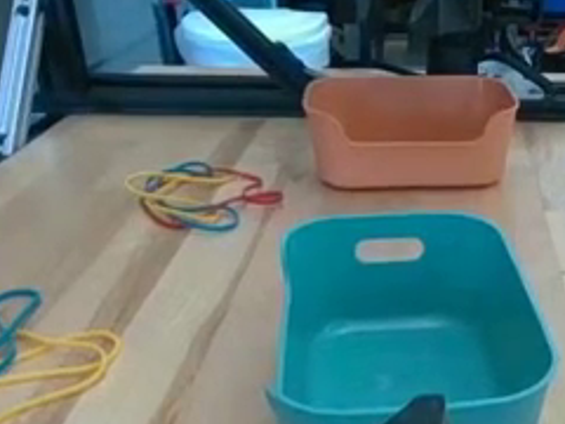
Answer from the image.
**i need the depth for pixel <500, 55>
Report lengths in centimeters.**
69.9

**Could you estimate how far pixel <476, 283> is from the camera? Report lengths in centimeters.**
36.8

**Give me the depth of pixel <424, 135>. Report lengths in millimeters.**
629

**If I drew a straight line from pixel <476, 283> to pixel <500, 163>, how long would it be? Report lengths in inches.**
8.1

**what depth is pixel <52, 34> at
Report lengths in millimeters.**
762

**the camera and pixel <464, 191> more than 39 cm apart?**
Yes.

